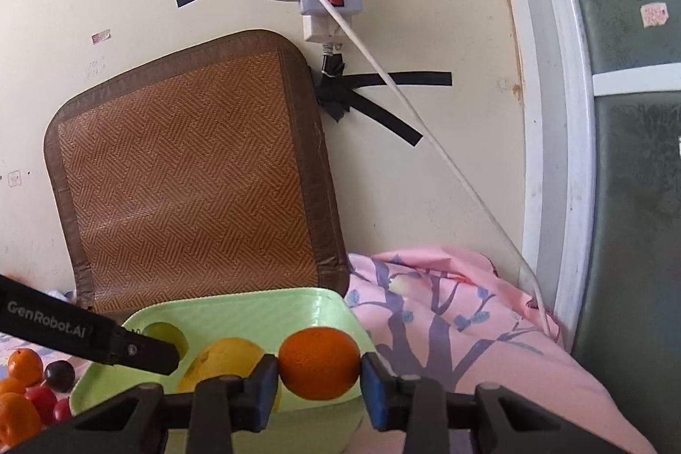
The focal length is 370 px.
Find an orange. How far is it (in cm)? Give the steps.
Position in the image: (319, 363)
Edges: (319, 326), (319, 400)
Apparent span = 400 - 326 = 74 px
Actual span ≈ 2.9 cm
Depth = focal length * actual span / apparent span = 370 * 2.9 / 74 = 14.5 cm
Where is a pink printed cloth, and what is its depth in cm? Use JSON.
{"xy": [523, 362], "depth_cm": 25.2}
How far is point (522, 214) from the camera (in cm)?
43.7
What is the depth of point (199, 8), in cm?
36.0
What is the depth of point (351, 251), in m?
0.46
